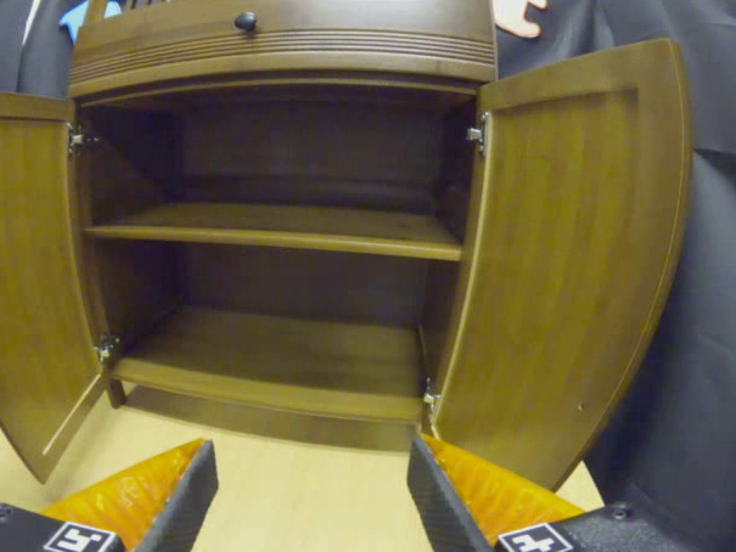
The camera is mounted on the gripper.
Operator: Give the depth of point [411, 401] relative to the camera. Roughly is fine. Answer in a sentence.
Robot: The image puts point [411, 401] at a depth of 58 cm.
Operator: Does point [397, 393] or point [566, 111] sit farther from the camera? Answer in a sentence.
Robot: Given point [397, 393] and point [566, 111], the farther one from the lens is point [397, 393].
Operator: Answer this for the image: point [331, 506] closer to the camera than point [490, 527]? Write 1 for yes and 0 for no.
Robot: 0
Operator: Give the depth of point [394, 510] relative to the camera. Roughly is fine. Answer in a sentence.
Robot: In camera coordinates, point [394, 510] has a depth of 45 cm.
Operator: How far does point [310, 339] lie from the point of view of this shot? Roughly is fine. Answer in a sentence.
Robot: Seen from the camera, point [310, 339] lies at a depth of 75 cm.
